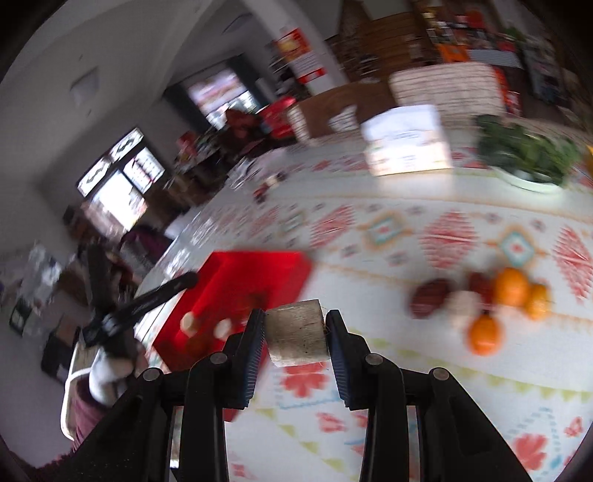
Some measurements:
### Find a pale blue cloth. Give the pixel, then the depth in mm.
not in the image

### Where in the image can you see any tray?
(259, 271)

